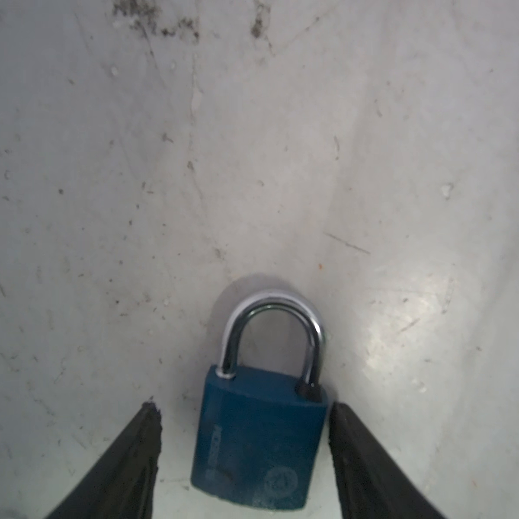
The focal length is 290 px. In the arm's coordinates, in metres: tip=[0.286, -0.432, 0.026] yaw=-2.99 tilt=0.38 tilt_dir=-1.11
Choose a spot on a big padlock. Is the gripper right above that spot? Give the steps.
Big padlock: pixel (263, 409)
Going straight down, the gripper lands at: (246, 424)
Error right in the image ≈ 0.006 m
Error up in the image ≈ 0.007 m
Image right, in the arm's axes = (cos(yaw), sin(yaw)) = (cos(-2.99), sin(-2.99)) = (-0.989, -0.151)
Image up, in the arm's axes = (-sin(yaw), cos(yaw)) = (0.151, -0.989)
Move = error right × image right + error up × image up = 0.006 × (-0.989, -0.151) + 0.007 × (0.151, -0.989) = (-0.005, -0.008) m
New position = tip + move = (0.286, -0.432) + (-0.005, -0.008) = (0.281, -0.440) m
Length of the move = √((-0.005)² + (-0.008)²) = 0.009 m
Lined up (within 0.02 m)? 0.009 < 0.02, so yes
